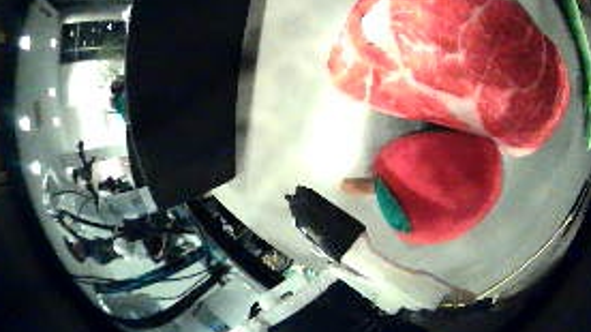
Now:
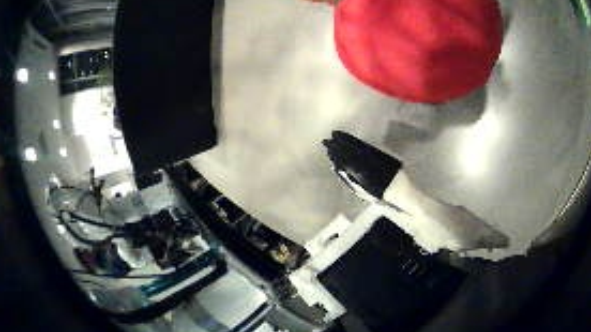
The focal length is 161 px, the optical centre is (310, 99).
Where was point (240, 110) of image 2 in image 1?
[270, 159]
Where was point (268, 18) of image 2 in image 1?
[317, 88]
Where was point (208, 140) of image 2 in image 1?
[229, 172]
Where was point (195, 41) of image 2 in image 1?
[223, 79]
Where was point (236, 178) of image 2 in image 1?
[252, 207]
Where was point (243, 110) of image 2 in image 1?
[272, 160]
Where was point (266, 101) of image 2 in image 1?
[302, 164]
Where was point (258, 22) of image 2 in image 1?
[303, 86]
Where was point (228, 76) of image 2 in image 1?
[258, 123]
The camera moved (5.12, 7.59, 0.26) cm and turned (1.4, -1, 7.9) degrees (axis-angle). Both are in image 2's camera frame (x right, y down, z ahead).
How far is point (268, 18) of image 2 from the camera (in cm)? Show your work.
Same point in image 1: (317, 88)
Lens distortion: too large to triangulate
Estimated depth ≈ 15.2 cm
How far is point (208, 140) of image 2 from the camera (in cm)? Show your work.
Same point in image 1: (229, 172)
Lens distortion: too large to triangulate
Estimated depth ≈ 23.0 cm
